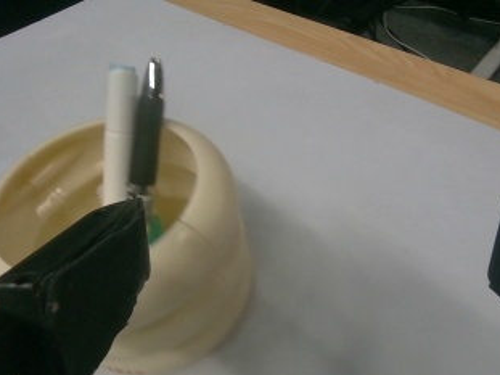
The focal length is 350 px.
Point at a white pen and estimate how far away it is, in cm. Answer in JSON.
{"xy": [118, 137], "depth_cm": 15.0}
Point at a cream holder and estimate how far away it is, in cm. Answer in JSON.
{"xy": [196, 288], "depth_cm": 13.6}
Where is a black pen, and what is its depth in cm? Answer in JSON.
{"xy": [148, 116], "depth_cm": 14.8}
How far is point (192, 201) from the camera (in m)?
0.130
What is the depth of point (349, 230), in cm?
23.4
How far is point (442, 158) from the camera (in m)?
0.271
